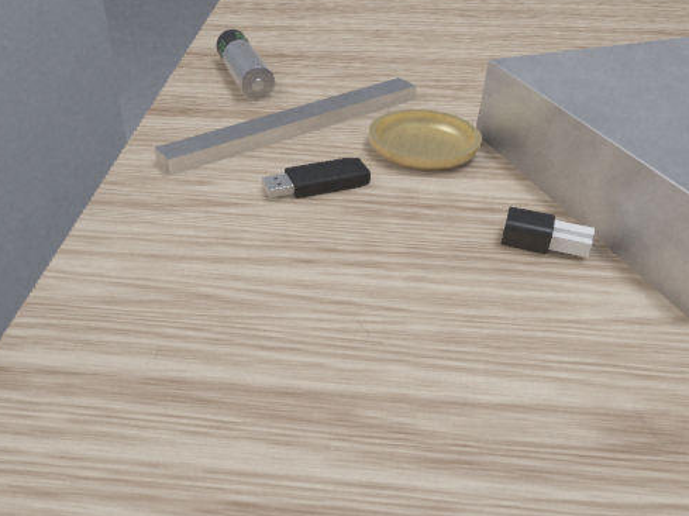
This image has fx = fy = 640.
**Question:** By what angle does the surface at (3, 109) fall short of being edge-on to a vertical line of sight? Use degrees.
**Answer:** 0 degrees

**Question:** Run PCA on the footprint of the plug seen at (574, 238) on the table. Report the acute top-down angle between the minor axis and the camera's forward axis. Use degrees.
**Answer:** 18 degrees

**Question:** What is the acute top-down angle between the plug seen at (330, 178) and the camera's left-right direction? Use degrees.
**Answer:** 23 degrees

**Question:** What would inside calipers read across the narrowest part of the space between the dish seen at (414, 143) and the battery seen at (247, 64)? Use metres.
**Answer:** 0.071 metres

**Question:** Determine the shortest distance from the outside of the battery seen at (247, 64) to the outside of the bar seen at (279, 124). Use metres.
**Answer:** 0.032 metres

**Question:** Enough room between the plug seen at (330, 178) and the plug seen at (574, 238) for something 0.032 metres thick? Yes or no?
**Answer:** yes

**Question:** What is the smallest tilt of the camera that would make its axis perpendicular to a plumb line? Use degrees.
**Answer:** 37 degrees

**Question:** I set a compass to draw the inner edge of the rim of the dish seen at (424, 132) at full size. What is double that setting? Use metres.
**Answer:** 0.049 metres

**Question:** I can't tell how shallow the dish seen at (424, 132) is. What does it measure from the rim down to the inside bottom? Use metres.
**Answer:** 0.007 metres

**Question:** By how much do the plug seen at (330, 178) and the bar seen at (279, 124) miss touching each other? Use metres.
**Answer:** 0.035 metres

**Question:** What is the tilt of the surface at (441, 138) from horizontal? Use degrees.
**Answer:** 0 degrees

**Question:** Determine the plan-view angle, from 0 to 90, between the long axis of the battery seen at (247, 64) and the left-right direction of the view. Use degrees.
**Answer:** 69 degrees

